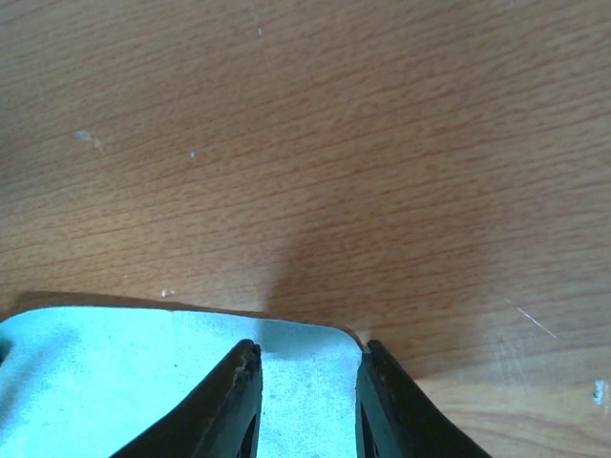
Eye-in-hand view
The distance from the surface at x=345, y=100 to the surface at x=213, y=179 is 3.7 centimetres.
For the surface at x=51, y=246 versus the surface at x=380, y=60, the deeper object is the surface at x=51, y=246.
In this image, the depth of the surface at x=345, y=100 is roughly 8.2 centimetres.
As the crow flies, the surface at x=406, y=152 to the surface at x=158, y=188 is 6.2 centimetres.
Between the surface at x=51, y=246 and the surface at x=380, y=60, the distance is 10.4 centimetres.
